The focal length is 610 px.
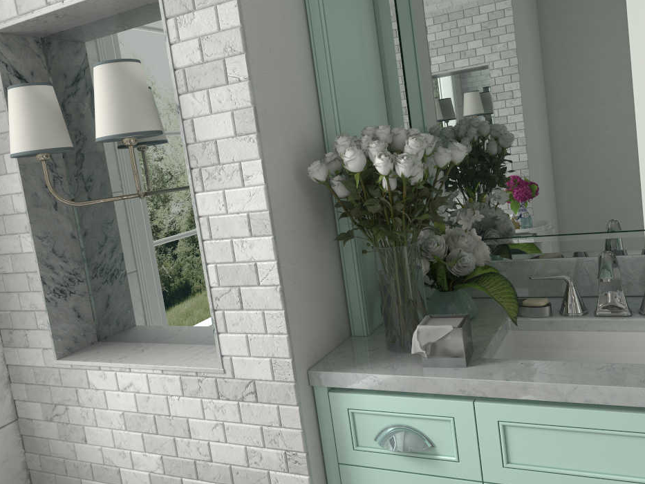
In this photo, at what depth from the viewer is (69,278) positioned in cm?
214

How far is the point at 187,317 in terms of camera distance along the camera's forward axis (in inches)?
79.8

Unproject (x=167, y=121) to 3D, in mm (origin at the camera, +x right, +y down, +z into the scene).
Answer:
(-485, -378, 1907)

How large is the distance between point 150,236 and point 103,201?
7.4 inches

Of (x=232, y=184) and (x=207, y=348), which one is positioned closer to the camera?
(x=232, y=184)

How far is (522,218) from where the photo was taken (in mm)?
2075

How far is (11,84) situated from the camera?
6.47 feet

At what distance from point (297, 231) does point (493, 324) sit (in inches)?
26.7

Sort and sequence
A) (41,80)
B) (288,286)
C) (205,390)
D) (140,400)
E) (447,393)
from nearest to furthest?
(447,393) → (288,286) → (205,390) → (140,400) → (41,80)

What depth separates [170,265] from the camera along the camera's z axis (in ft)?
6.62

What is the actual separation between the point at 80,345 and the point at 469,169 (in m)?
1.49

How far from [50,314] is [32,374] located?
0.26 metres

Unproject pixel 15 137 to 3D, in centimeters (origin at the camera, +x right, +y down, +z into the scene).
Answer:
(-90, -31, 180)

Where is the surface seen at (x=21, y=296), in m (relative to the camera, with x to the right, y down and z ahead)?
(-1.03, 0.19, 2.11)

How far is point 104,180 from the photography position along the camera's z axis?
208 cm

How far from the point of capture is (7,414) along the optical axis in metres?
2.22

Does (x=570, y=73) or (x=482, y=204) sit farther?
(x=482, y=204)

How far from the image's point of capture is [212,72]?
1579 mm

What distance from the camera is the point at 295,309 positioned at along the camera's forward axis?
5.50 ft

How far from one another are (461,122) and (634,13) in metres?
0.60

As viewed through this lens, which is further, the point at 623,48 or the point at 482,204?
the point at 482,204

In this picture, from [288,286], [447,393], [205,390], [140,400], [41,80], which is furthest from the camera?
[41,80]

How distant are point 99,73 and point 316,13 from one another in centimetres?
65
